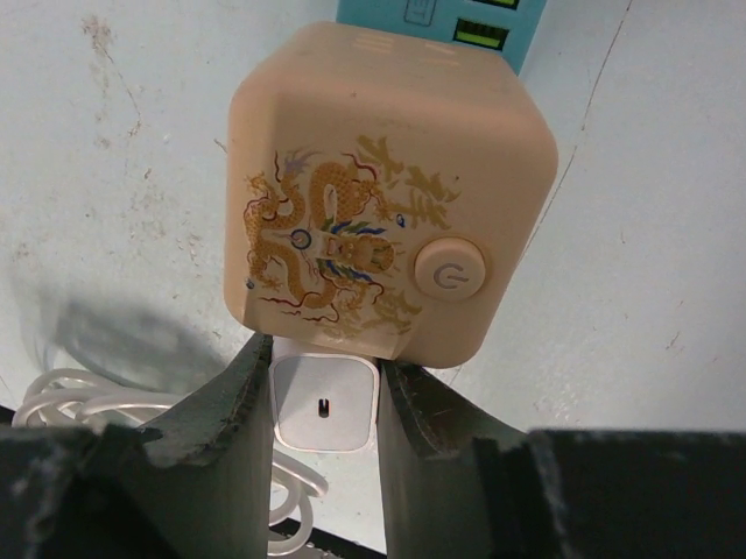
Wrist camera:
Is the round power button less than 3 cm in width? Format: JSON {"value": true}
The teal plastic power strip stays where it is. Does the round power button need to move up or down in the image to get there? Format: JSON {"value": "up"}
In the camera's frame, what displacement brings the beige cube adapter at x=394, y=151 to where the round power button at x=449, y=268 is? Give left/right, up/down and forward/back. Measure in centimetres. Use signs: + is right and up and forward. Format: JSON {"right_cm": 1, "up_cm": -2, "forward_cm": 1}
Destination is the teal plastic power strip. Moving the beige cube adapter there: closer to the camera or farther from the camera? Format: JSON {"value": "farther"}
